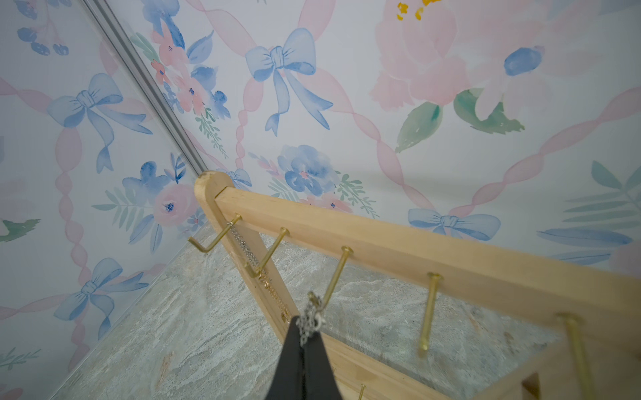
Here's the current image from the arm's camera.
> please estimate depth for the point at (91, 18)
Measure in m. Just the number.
0.472
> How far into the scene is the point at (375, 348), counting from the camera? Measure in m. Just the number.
0.381
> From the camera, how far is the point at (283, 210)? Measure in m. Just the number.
0.136
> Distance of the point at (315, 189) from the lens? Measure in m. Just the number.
0.549
